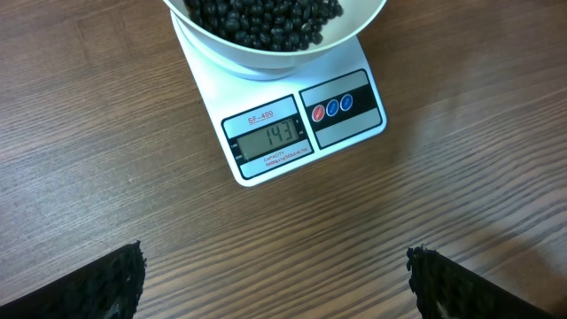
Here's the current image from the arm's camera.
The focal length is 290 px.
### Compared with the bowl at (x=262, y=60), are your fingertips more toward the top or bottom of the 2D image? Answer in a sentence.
The fingertips are closer to the bottom edge than the bowl at (x=262, y=60).

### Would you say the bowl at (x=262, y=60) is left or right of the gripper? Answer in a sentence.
To bring the tool in line with the bowl, nudge it left.

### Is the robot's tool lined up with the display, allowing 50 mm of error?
Yes.

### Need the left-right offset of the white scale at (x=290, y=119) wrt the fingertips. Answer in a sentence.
I need to move sideways to line up with the white scale, and the move is 5 mm right.

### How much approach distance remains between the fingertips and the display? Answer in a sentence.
The along-axis distance from the fingertips to the display works out to 164 mm.

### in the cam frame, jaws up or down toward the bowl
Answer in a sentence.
To point right at the bowl, the image-frame shift for the gripper is up.

